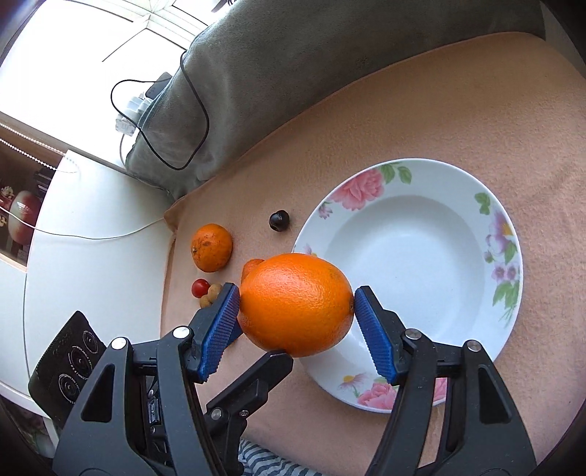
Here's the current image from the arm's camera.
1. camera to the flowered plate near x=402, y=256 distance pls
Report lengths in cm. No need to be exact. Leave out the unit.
16
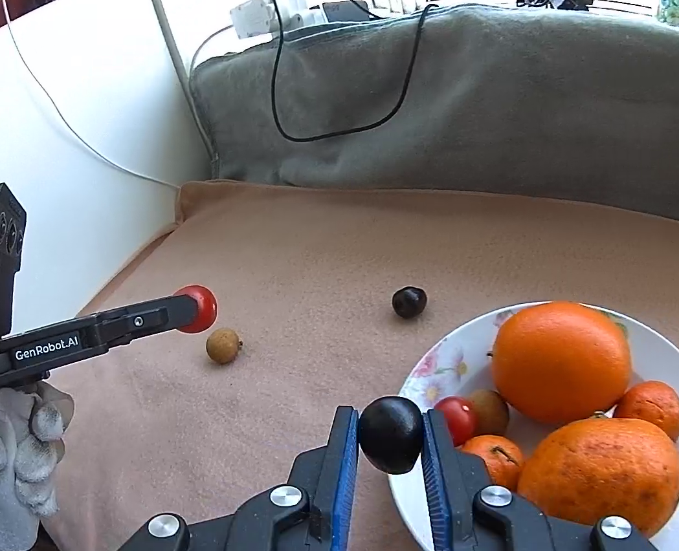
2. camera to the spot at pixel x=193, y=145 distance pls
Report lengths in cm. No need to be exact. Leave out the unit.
55
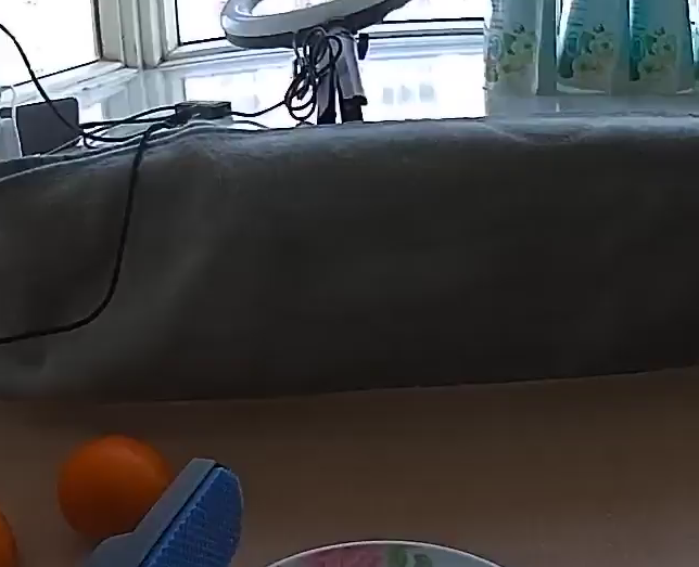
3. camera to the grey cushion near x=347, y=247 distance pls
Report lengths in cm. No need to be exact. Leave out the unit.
41
